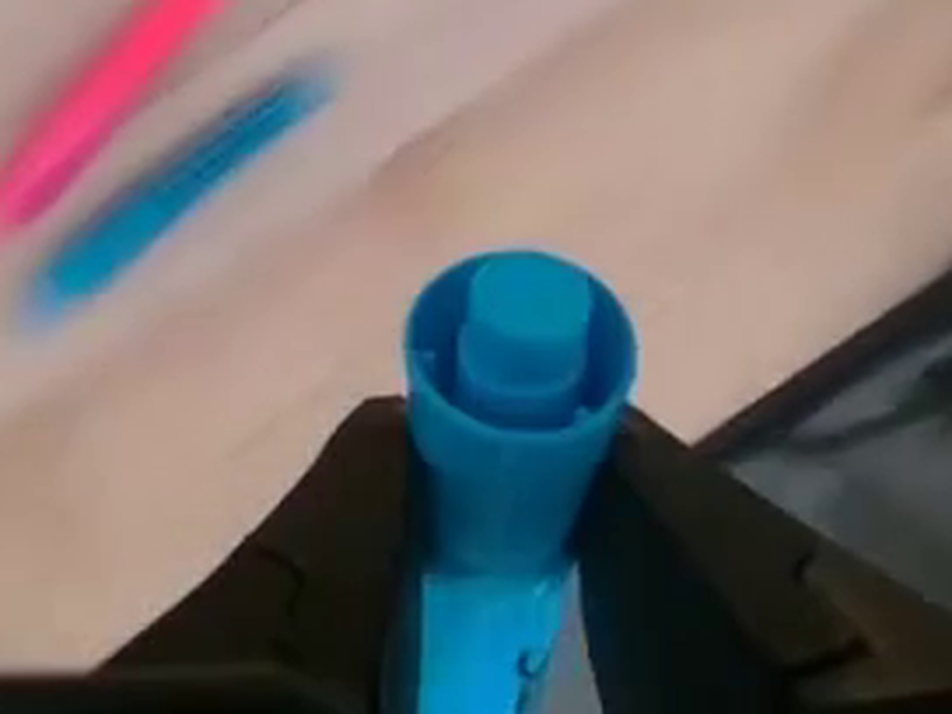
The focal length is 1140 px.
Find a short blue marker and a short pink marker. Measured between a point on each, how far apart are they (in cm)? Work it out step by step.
Short blue marker: pixel (176, 194), depth ≈ 26.6 cm
Short pink marker: pixel (117, 78), depth ≈ 24.9 cm
Gap across the image ≈ 2.6 cm
Depth gap = 26.6 − 24.9 = 1.7 cm
Straight-line distance = √(gap across the image² + depth gap²) = √(2.6² + 1.7²) = 3.1 cm
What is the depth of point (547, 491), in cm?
8.9
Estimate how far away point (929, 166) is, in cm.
34.3
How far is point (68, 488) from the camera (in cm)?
30.1
